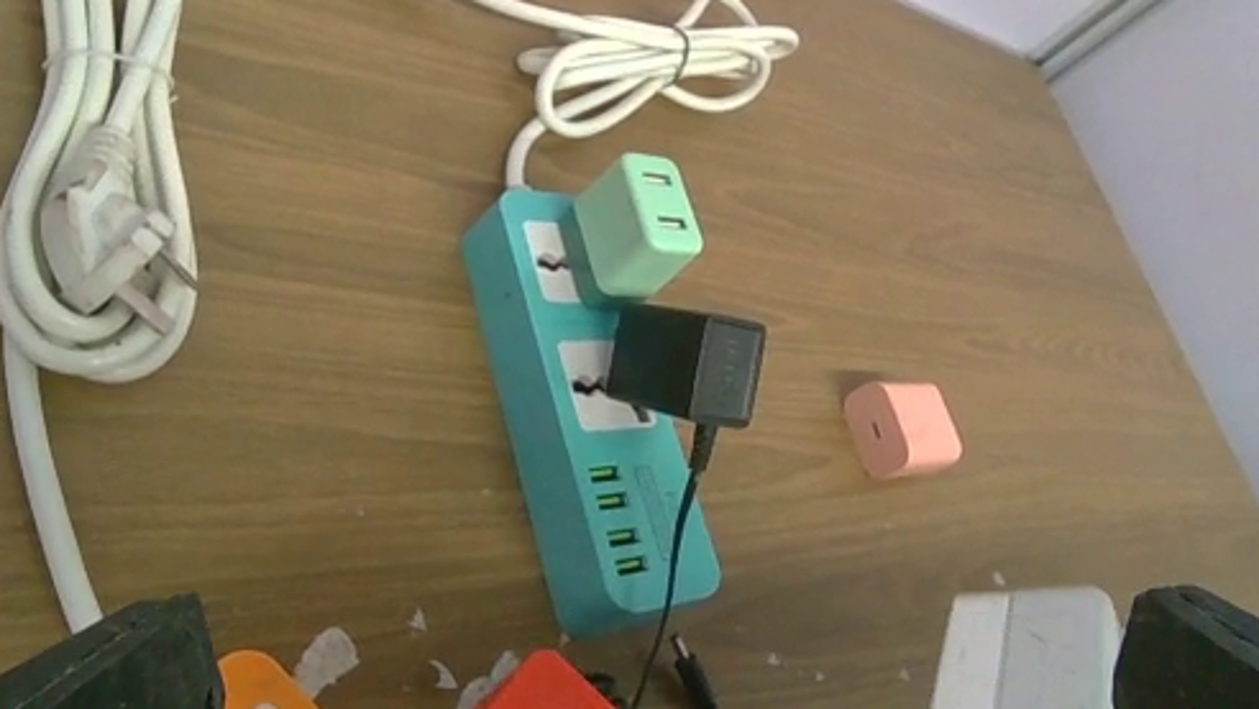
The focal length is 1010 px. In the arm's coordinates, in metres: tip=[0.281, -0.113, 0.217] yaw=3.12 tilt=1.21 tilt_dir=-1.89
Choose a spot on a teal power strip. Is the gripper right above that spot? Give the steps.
Teal power strip: pixel (602, 464)
Where the gripper would land: below the image
Gap right in the image ≈ 0.105 m
Gap up in the image ≈ 0.129 m
Image right, in the arm's axes = (cos(yaw), sin(yaw)) = (cos(3.12), sin(3.12)) = (-1.000, 0.022)
Image up, in the arm's axes = (-sin(yaw), cos(yaw)) = (-0.022, -1.000)
Move = gap right × image right + gap up × image up = 0.105 × (-1.000, 0.022) + 0.129 × (-0.022, -1.000) = (-0.108, -0.127) m
Goal = tip + move = (0.281, -0.113) + (-0.108, -0.127) = (0.173, -0.240) m
Distance to move = √((-0.108)² + (-0.127)²) = 0.167 m
Lined up (within 0.02 m)? 0.167 ≥ 0.02, so no
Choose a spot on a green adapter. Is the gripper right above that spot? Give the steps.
Green adapter: pixel (638, 234)
Where the gripper would land: below the image
Gap right in the image ≈ 0.090 m
Gap up in the image ≈ 0.193 m
Image right, in the arm's axes = (cos(yaw), sin(yaw)) = (cos(3.12), sin(3.12)) = (-1.000, 0.022)
Image up, in the arm's axes = (-sin(yaw), cos(yaw)) = (-0.022, -1.000)
Move = gap right × image right + gap up × image up = 0.090 × (-1.000, 0.022) + 0.193 × (-0.022, -1.000) = (-0.094, -0.191) m
Goal = tip + move = (0.281, -0.113) + (-0.094, -0.191) = (0.187, -0.304) m
Distance to move = √((-0.094)² + (-0.191)²) = 0.213 m
Lined up (within 0.02 m)? 0.213 ≥ 0.02, so no
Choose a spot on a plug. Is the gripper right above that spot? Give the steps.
Plug: pixel (681, 362)
Where the gripper would land: below the image
Gap right in the image ≈ 0.106 m
Gap up in the image ≈ 0.147 m
Image right, in the arm's axes = (cos(yaw), sin(yaw)) = (cos(3.12), sin(3.12)) = (-1.000, 0.022)
Image up, in the arm's axes = (-sin(yaw), cos(yaw)) = (-0.022, -1.000)
Move = gap right × image right + gap up × image up = 0.106 × (-1.000, 0.022) + 0.147 × (-0.022, -1.000) = (-0.109, -0.145) m
Goal = tip + move = (0.281, -0.113) + (-0.109, -0.145) = (0.172, -0.258) m
Distance to move = √((-0.109)² + (-0.145)²) = 0.181 m
Lined up (within 0.02 m)? 0.181 ≥ 0.02, so no
